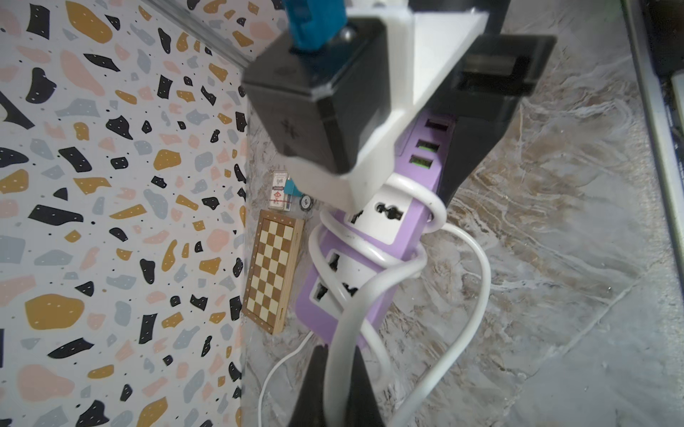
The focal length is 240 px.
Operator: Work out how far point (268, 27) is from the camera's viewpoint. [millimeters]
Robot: 636 millimeters
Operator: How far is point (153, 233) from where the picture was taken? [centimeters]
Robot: 49.7 centimeters
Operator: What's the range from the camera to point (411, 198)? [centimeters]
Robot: 13.6 centimeters
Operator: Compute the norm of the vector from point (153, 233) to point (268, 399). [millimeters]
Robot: 416 millimeters
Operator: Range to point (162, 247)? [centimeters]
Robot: 50.9 centimeters
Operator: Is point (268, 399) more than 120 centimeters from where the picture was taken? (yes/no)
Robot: no
